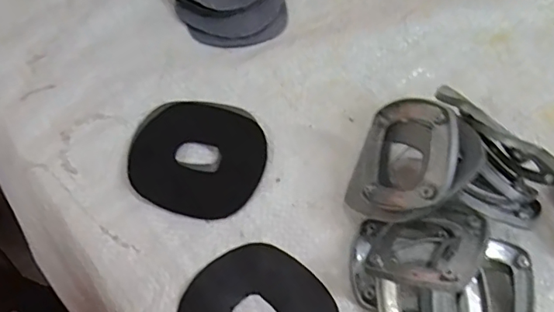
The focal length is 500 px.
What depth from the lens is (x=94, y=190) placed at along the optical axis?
1.003 feet

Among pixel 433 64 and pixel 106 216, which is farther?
pixel 433 64

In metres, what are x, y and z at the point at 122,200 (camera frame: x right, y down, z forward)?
(-0.093, 0.027, 0.301)

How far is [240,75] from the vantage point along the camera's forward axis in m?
0.353

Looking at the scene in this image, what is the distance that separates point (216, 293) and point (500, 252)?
0.153 metres

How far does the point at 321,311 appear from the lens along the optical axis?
10.79 inches

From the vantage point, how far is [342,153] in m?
0.327

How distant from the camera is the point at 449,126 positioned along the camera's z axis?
10.32 inches

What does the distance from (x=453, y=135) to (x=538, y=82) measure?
0.468 feet

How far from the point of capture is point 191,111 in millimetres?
336

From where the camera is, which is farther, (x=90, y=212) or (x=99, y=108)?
(x=99, y=108)

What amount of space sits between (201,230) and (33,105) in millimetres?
146

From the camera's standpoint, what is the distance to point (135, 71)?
0.355 meters

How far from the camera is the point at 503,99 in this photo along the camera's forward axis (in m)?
0.351

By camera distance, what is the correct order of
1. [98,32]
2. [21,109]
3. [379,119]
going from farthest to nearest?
[98,32], [21,109], [379,119]

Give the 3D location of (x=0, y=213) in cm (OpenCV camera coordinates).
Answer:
(-57.2, 12.0, 104.2)

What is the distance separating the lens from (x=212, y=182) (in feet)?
1.012

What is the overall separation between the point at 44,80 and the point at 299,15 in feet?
0.620

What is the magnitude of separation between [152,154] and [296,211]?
3.81 inches

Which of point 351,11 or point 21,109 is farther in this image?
point 351,11

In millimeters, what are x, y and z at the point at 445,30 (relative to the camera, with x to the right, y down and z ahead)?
(125, -93, 373)

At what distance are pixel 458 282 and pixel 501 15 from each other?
23.3 cm

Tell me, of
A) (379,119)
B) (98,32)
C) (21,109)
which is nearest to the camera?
(379,119)
